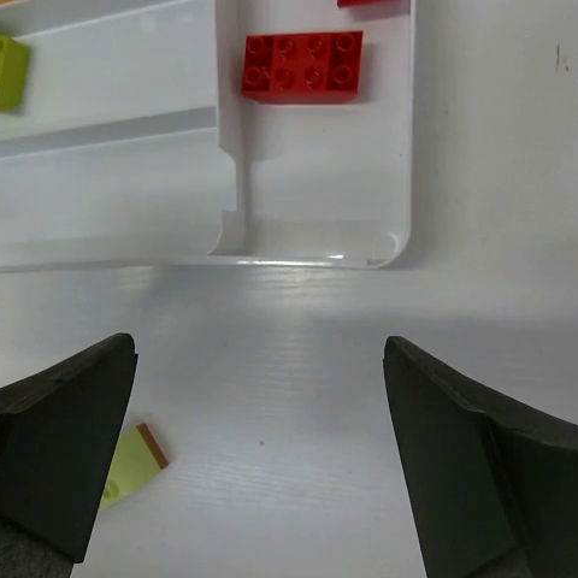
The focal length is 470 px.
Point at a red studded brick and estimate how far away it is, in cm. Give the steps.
Location: (304, 65)
Edge pixels: (244, 69), (361, 66)
Span in the image = √((361 − 244)² + (69 − 66)²) = 117 px
True span ≈ 6.1 cm
Distance from the camera = focal length × true span / span in the image = 470 × 6.1 / 117 = 24.5 cm
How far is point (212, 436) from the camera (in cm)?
28.9
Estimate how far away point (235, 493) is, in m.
0.286
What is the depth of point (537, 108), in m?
0.233
